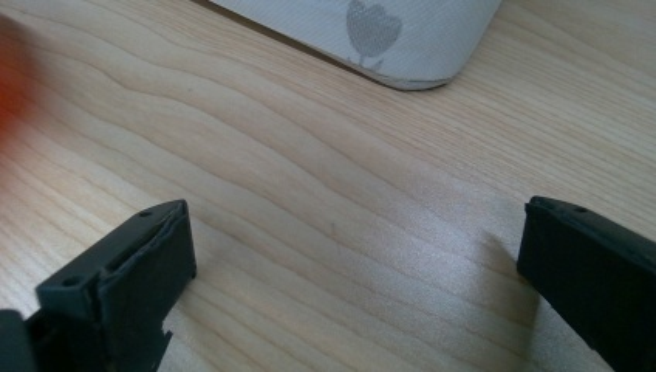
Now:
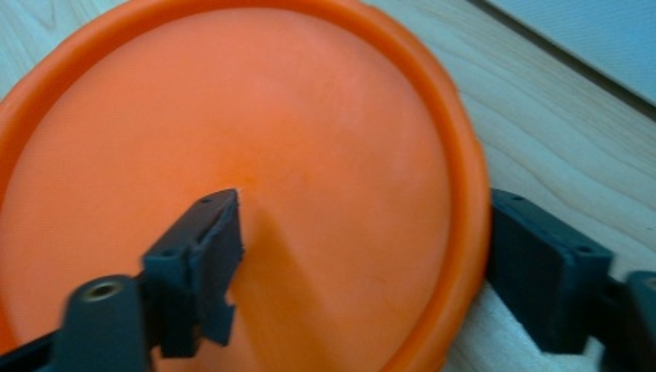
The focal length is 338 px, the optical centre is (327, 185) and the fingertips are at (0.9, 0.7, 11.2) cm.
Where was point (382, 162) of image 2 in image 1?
out of view
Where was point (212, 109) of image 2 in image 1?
out of view
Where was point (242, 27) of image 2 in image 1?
out of view
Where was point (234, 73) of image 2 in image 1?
out of view
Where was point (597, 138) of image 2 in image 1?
[168, 34]
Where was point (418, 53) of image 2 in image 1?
out of view
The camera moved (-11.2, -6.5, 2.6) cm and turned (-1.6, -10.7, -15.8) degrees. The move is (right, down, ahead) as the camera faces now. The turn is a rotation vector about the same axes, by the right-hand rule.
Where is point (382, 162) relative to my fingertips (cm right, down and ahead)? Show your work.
Match in image 1: out of view, so can't triangulate
Depth: about 9.7 cm
Right of the camera = (x - centre x) * depth / focal length = (382 - 327) * 9.7 / 338 = 1.6 cm
Down from the camera = (y - centre y) * depth / focal length = (162 - 185) * 9.7 / 338 = -0.7 cm
From the fingertips = (right, down, depth) - fingertips = (1.6, -0.7, 9.7) - (0.9, 0.7, 11.2) = (0.7, -1.4, -1.5) cm
Between the fingers? maybe
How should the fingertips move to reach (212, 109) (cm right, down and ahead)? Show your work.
Match in image 1: out of view, so can't triangulate
Depth: about 11.2 cm
Right of the camera = (x - centre x) * depth / focal length = (212 - 327) * 11.2 / 338 = -3.8 cm
Down from the camera = (y - centre y) * depth / focal length = (109 - 185) * 11.2 / 338 = -2.5 cm
From the fingertips = (right, down, depth) - fingertips = (-3.8, -2.5, 11.2) - (0.9, 0.7, 11.2) = (-4.7, -3.2, 0.0) cm
Between the fingers? no
